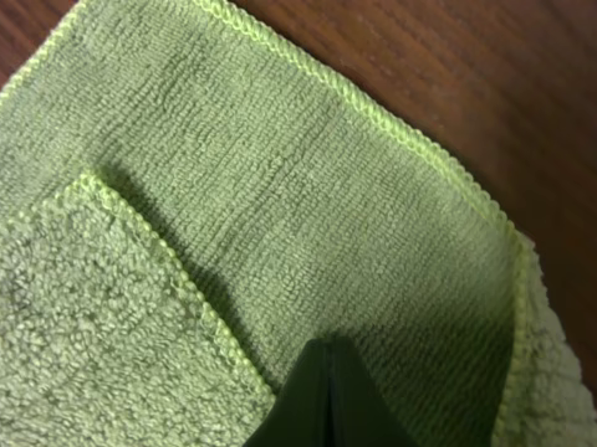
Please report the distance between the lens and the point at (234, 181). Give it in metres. 0.101
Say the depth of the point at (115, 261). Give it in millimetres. 99
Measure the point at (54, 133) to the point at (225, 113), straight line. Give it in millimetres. 43
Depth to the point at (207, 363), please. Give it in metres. 0.098
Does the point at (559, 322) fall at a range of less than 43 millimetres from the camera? Nope.
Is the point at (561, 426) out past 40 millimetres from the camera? Yep.
